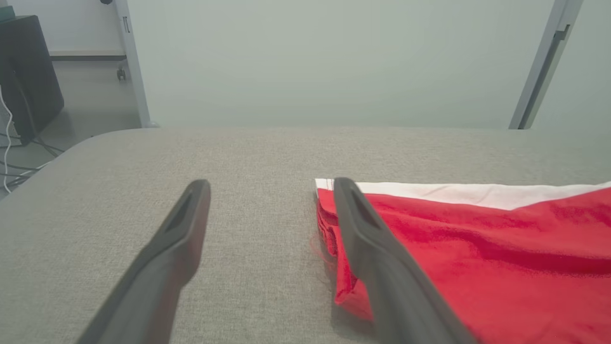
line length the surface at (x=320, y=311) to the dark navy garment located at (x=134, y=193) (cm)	not in frame
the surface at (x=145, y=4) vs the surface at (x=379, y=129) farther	surface at (x=145, y=4)
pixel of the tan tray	no tan tray visible
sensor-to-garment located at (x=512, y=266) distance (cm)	25.2
